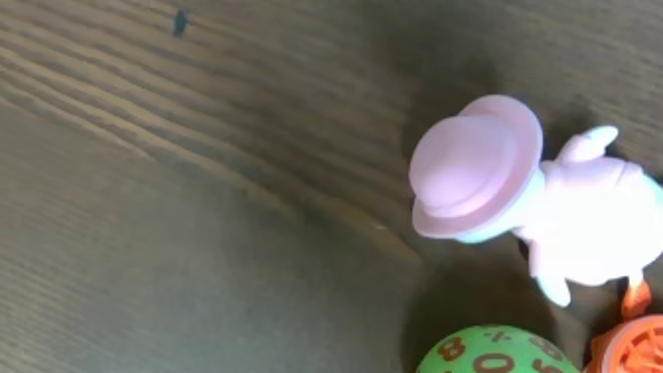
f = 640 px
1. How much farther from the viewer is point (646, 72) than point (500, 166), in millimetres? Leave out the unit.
80
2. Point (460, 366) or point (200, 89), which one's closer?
point (460, 366)
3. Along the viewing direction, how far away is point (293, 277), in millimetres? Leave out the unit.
300
